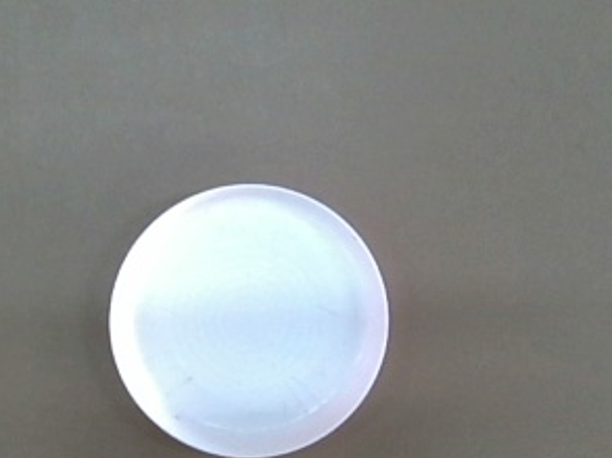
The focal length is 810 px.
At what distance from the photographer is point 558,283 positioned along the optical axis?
56.8cm

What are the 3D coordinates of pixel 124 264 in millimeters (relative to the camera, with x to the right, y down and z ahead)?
(-119, 23, 519)

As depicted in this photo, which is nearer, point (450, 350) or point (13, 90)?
point (13, 90)

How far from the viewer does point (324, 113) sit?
54.4cm

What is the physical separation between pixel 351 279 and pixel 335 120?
10.5 centimetres

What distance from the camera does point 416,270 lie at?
0.56m

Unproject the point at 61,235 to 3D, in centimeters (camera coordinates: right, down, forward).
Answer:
(-16.4, 0.4, 53.1)

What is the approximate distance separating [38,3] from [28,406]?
0.27 m

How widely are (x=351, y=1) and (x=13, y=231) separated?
0.27 metres

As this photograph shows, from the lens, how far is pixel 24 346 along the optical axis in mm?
532

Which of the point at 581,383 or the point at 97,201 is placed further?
the point at 581,383

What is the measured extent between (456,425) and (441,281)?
102 millimetres

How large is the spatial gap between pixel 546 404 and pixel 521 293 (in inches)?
3.18

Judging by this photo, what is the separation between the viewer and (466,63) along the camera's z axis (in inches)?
21.74

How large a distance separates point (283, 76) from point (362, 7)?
0.219 feet

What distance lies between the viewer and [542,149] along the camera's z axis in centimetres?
56.1

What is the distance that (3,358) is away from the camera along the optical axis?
53.1cm

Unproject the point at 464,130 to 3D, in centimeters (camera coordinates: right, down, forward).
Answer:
(10.3, -6.3, 55.5)

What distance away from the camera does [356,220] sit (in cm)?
55.1

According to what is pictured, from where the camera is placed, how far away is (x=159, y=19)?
20.84 inches
